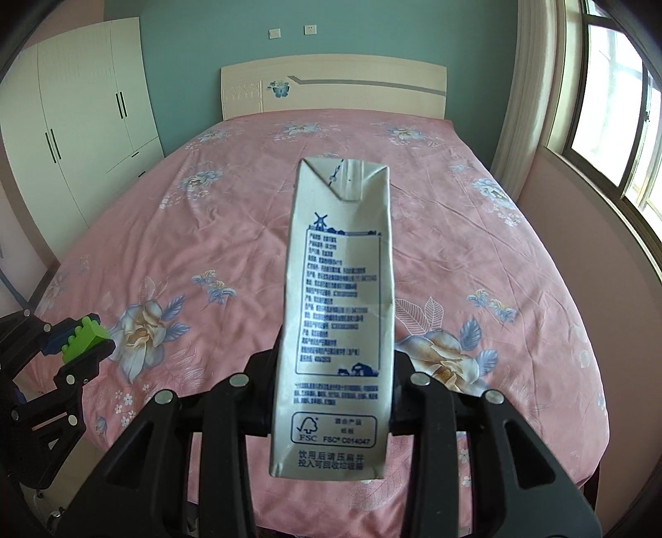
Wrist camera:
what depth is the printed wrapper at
The distance from the camera to the printed wrapper comes out to 7.2 centimetres.

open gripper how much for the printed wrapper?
To grasp the printed wrapper, the gripper must open about 3.5 centimetres.

